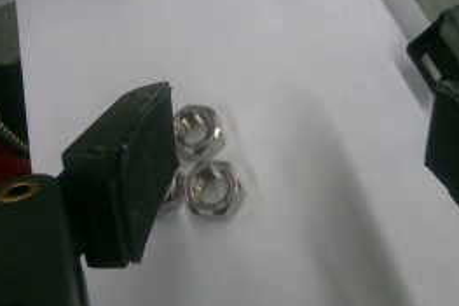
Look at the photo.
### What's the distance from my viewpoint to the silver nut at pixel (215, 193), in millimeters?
154 millimeters.

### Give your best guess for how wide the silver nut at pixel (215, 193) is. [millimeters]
22 millimeters.

